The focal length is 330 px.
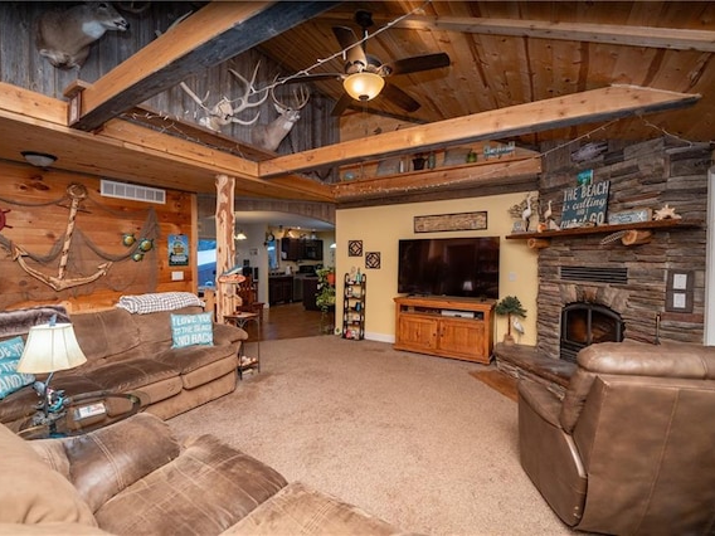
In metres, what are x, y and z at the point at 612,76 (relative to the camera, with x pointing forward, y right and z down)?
(2.54, 1.89, -1.43)

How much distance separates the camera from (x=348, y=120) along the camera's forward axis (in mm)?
5905

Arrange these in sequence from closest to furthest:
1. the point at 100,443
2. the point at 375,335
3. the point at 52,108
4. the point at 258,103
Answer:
the point at 100,443, the point at 52,108, the point at 258,103, the point at 375,335

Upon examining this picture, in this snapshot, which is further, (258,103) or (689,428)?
(258,103)

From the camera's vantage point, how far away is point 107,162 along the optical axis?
137 inches

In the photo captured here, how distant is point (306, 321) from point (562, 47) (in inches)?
252

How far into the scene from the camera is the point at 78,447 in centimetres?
142

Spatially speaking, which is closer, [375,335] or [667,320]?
[667,320]

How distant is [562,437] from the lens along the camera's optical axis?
1.75 metres

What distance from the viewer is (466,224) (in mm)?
5103

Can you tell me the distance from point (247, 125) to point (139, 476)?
3.80m

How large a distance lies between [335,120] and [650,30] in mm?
4466

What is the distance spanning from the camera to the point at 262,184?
460 cm

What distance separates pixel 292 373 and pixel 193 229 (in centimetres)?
278

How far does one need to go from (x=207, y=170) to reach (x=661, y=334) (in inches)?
191

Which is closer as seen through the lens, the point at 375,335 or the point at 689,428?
the point at 689,428

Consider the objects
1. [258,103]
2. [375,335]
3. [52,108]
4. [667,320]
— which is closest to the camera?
[52,108]

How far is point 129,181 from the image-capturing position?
4297 millimetres

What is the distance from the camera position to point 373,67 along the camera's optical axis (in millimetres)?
2601

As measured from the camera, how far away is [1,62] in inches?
93.5

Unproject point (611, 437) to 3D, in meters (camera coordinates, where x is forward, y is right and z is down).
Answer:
(1.53, 1.13, 0.76)

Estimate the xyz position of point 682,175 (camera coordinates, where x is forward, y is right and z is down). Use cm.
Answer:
(300, 284, -81)

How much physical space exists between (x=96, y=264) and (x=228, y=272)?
160 cm
